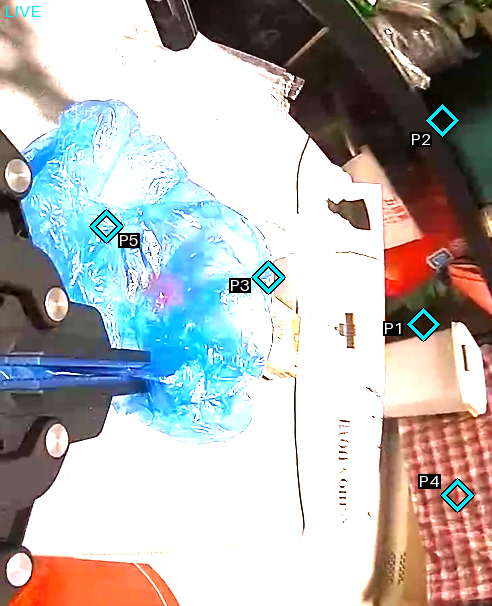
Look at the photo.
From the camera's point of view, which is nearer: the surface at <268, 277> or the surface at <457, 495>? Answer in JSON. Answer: {"estimate": "surface at <268, 277>"}
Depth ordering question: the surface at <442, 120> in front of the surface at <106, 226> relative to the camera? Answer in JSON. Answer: {"estimate": false}
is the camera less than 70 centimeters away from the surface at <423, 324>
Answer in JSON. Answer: {"estimate": false}
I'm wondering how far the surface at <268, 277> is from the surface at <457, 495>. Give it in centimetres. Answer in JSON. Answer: {"estimate_cm": 106}
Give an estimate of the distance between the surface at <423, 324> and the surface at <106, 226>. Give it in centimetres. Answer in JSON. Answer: {"estimate_cm": 116}
